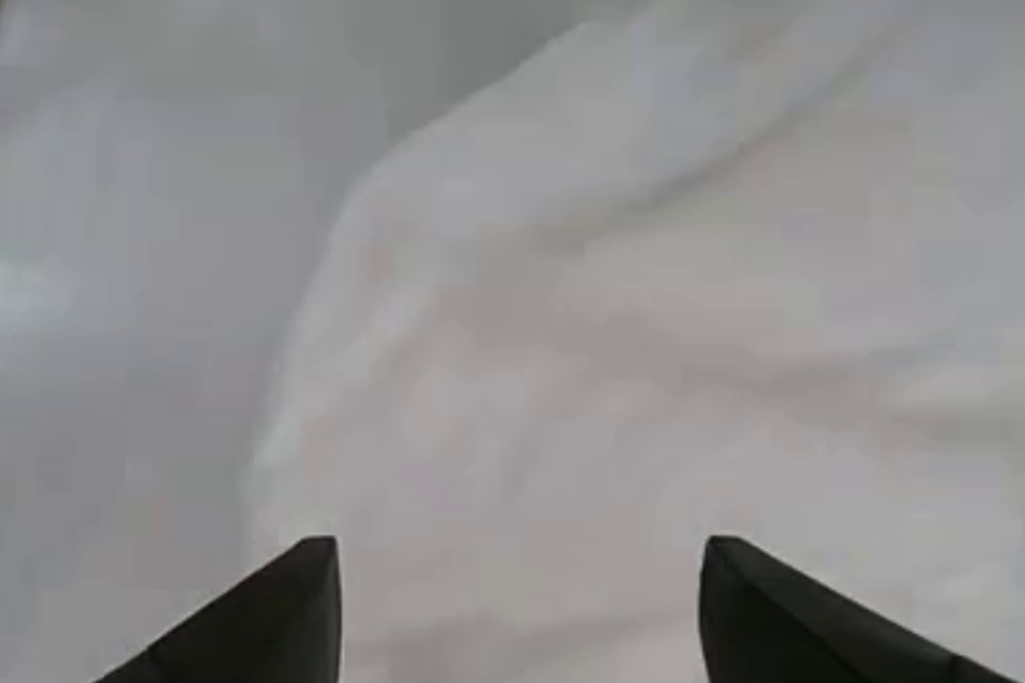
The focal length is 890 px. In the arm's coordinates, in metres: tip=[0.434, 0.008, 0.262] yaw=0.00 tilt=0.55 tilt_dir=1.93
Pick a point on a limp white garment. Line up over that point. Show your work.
Limp white garment: at (824, 280)
Where the gripper would land: (597, 567)
Gap right in the picture: about 0.094 m
Gap up in the picture: about 0.115 m
Picture right, in the arm's axes = (cos(yaw), sin(yaw)) = (cos(0.00), sin(0.00)) = (1.000, 0.000)
Picture up, in the arm's axes = (-sin(yaw), cos(yaw)) = (0.000, 1.000)
Move = gap right * picture right + gap up * picture up = 0.094 * (1.000, 0.000) + 0.115 * (0.000, 1.000) = (0.094, 0.115) m
New position = tip + move = (0.434, 0.008) + (0.094, 0.115) = (0.528, 0.123) m
Distance to move = sqrt(0.094^2 + 0.115^2) = 0.149 m
Lined up before the move (within 0.02 m)? 0.149 >= 0.02, so no
